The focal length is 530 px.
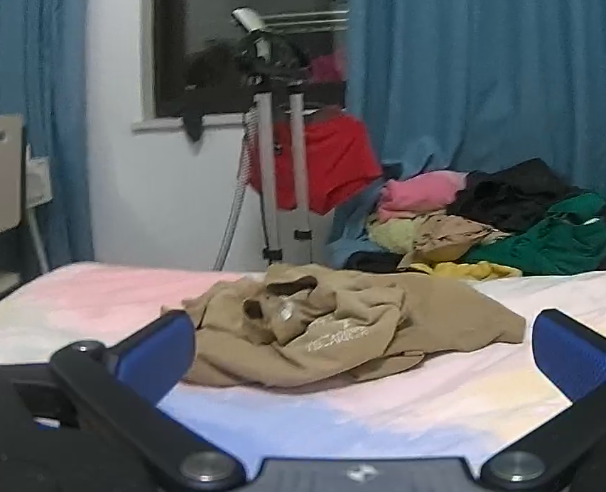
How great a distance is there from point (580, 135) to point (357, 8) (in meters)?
0.857

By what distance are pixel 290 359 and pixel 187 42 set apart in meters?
1.755

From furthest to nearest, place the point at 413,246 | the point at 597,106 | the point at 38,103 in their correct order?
the point at 38,103, the point at 597,106, the point at 413,246

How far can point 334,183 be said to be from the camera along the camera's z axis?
1454mm

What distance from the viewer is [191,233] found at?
1961 millimetres

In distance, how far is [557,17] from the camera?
1.506 meters

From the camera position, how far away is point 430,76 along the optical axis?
1603mm

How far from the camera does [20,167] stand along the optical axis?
4.996 feet

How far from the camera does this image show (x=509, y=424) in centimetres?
41.6

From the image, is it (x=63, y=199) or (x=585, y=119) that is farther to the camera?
(x=63, y=199)

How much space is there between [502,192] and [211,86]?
115.8 centimetres

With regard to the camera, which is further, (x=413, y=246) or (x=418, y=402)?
(x=413, y=246)

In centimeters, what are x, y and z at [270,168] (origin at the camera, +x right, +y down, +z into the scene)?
(-7.9, -18.4, 125.4)

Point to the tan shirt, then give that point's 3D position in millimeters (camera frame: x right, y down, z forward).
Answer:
[335, 331], at (31, 85, 517)

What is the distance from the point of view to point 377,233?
1.494 meters

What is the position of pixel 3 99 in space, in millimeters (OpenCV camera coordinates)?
(-1265, -565, 1887)

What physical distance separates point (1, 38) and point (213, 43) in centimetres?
93.4

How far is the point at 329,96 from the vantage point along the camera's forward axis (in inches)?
69.50
